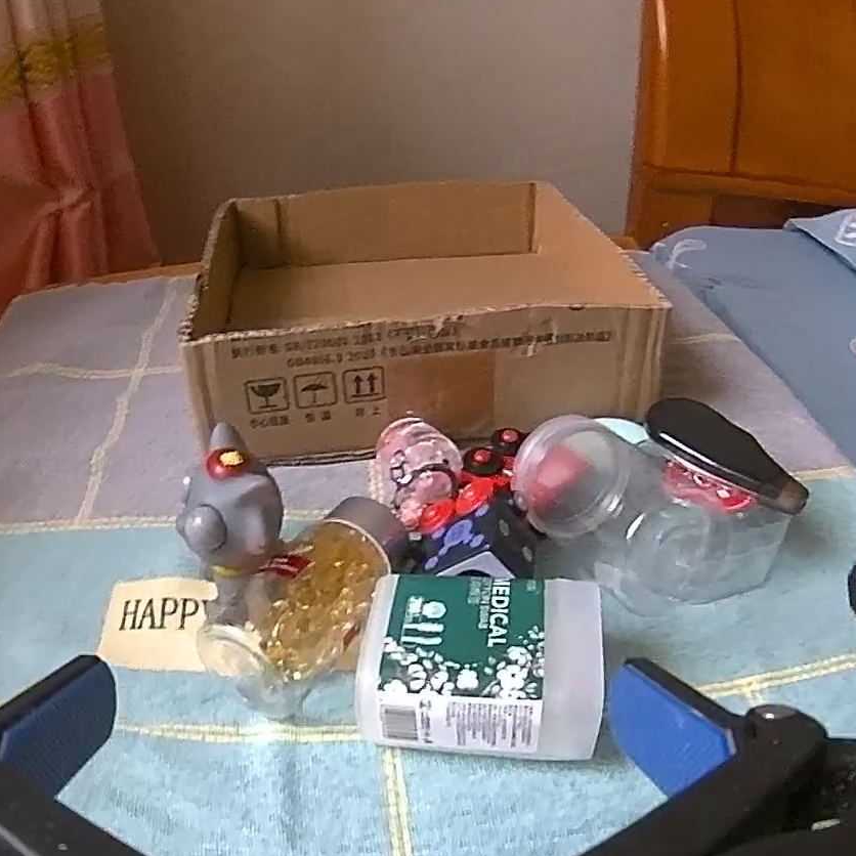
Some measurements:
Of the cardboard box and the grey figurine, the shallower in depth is the grey figurine.
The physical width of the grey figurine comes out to 4.3 centimeters.
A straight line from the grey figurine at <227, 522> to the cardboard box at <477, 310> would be 16.1 centimeters long.
